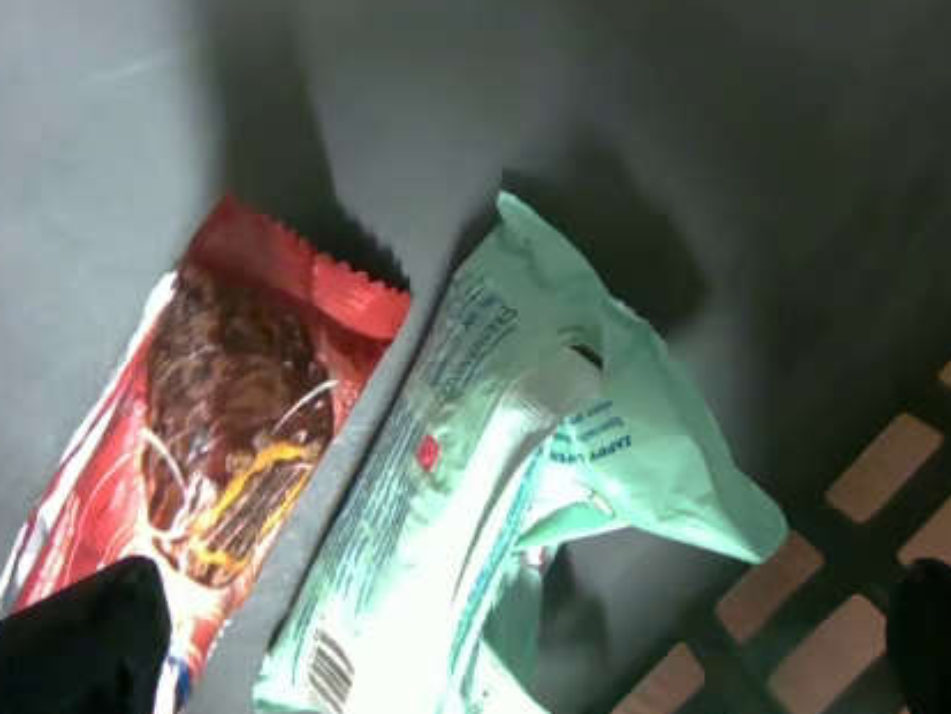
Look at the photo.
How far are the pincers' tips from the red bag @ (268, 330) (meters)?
About 0.068 m.

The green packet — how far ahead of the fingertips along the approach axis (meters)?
About 0.029 m.

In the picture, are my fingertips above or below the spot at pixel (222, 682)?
Above.

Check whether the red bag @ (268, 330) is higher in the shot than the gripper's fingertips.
Yes.

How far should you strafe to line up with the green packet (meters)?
Right 0.004 m.

